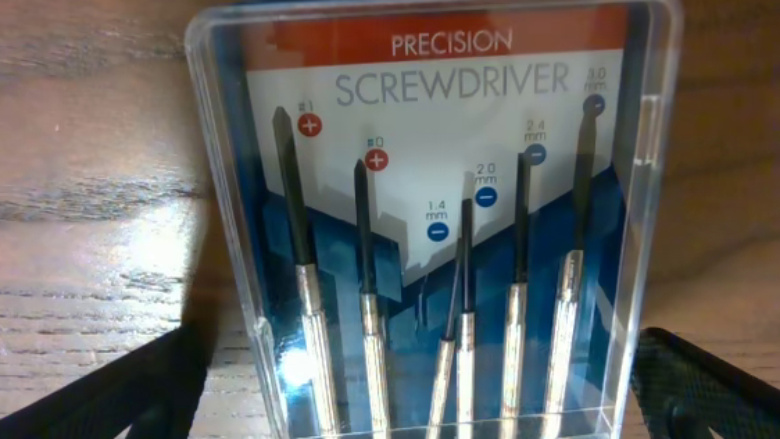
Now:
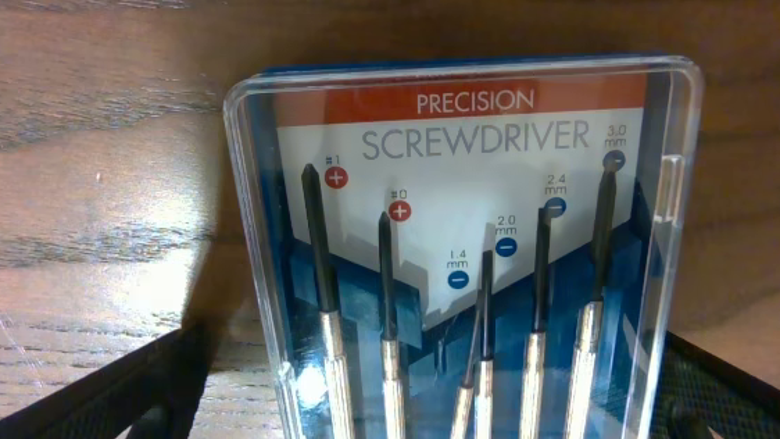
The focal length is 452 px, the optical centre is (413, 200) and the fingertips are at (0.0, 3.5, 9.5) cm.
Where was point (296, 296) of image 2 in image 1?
[271, 250]
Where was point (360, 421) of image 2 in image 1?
[341, 381]
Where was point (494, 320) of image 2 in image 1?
[475, 271]
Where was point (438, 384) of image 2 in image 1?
[419, 340]
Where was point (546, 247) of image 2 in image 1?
[525, 195]
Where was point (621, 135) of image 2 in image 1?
[600, 78]
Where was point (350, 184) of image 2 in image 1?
[324, 131]
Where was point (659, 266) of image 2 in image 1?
[639, 210]
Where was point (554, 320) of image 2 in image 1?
[534, 274]
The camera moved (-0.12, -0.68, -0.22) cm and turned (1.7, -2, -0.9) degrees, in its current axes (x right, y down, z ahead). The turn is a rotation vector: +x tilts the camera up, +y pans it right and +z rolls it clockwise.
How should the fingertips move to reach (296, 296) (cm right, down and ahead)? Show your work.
Same point in image 1: (271, 250)
Lens distortion: small
With the camera's turn undone = (271, 250) rotated by (-1.7, 2, 0.9) degrees = (287, 261)
Parallax in y = 261 - 296 = -35 px
Pixels from centre = 261 - 200 = 61 px
Depth = (focal length * move down - pixels from centre * move ahead) / parallax = (452 * (-0.68) - 61 * (-0.22)) / (-35) = (-307.36 - (-13.42)) / (-35) = -293.94 / (-35) = 8.4 cm
Right of the camera = (x - centre x) * depth / focal length = (296 - 413) * 8.4 / 452 = -2.2 cm
Down from the camera = (y - centre y) * depth / focal length = (296 - 200) * 8.4 / 452 = 1.8 cm
From the fingertips = (right, down, depth) - fingertips = (-2.2, 1.8, 8.4) - (0.0, 3.5, 9.5) = (-2.2, -1.7, -1.1) cm
Between the fingers? no
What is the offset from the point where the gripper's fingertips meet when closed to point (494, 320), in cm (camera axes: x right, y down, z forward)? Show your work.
Same point in image 1: (475, 271)
Lens distortion: small
With the camera's turn undone = (475, 271) rotated by (-1.7, 2, 0.9) degrees = (490, 286)
Parallax in y = 286 - 320 = -34 px
Pixels from centre = 286 - 200 = 86 px
Depth = (focal length * move down - pixels from centre * move ahead) / parallax = (452 * (-0.68) - 86 * (-0.22)) / (-34) = (-307.36 - (-18.92)) / (-34) = -288.44 / (-34) = 8.5 cm
Right of the camera = (x - centre x) * depth / focal length = (494 - 413) * 8.5 / 452 = 1.5 cm
Down from the camera = (y - centre y) * depth / focal length = (320 - 200) * 8.5 / 452 = 2.3 cm
From the fingertips = (right, down, depth) - fingertips = (1.5, 2.3, 8.5) - (0.0, 3.5, 9.5) = (1.5, -1.2, -1.0) cm
Between the fingers? maybe
